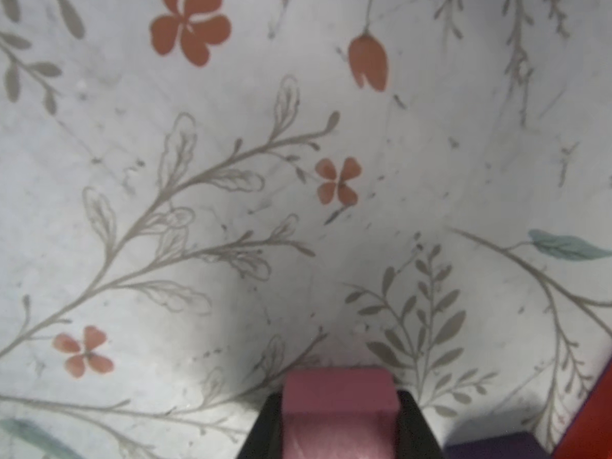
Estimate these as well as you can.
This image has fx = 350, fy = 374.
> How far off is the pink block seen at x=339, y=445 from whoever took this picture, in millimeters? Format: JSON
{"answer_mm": 82}
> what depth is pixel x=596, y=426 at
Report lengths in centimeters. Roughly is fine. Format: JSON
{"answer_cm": 10}
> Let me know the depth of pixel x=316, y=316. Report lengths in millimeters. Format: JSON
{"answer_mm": 92}
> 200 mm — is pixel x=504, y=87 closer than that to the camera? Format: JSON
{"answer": true}
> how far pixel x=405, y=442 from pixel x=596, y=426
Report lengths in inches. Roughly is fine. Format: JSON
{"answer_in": 3}
